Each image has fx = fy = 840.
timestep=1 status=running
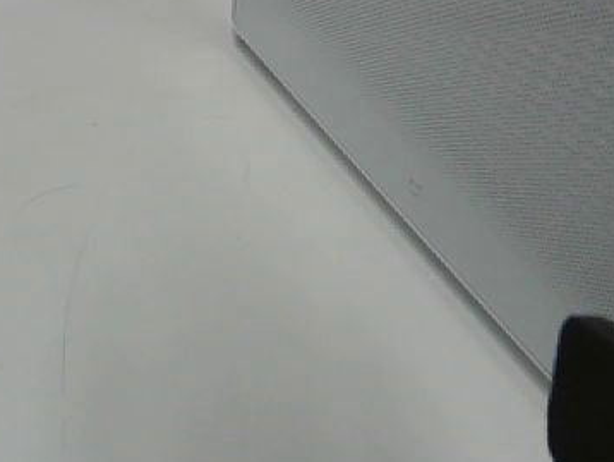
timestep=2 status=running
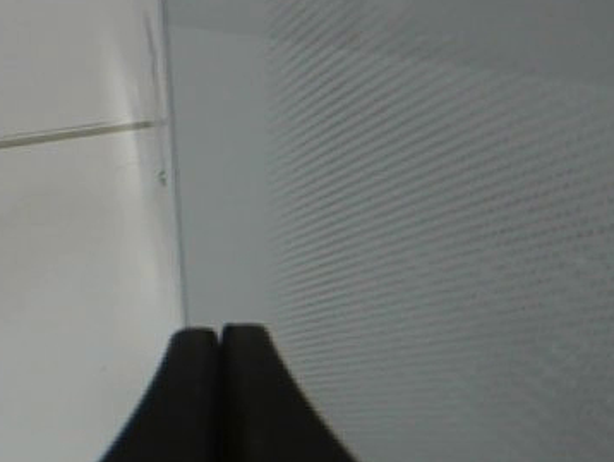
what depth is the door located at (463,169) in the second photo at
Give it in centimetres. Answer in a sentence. The z-distance from the camera to the door located at (463,169) in the second photo is 17.4 centimetres.
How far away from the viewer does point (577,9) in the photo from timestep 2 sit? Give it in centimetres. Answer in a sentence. Point (577,9) in the photo from timestep 2 sits 14.2 centimetres from the camera.
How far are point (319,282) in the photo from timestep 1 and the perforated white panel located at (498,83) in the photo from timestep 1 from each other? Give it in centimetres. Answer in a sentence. In the real scene, point (319,282) in the photo from timestep 1 and the perforated white panel located at (498,83) in the photo from timestep 1 are separated by 13.9 centimetres, point to point.
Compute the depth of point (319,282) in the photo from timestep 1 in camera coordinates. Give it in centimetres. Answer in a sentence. Point (319,282) in the photo from timestep 1 appears at a camera distance of 43.9 centimetres.
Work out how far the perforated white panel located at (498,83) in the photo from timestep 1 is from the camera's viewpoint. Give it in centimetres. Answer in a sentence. Along the camera's viewing axis, the perforated white panel located at (498,83) in the photo from timestep 1 is 35.8 centimetres out.
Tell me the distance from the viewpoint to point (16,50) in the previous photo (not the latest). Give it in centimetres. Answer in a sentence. Along the camera's viewing axis, point (16,50) in the previous photo (not the latest) is 51.6 centimetres out.
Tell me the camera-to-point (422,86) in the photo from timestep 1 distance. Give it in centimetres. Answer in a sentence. The range from the camera to point (422,86) in the photo from timestep 1 is 40.1 centimetres.
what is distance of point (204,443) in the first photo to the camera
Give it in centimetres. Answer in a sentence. The camera sees point (204,443) in the first photo at a depth of 37.7 centimetres.
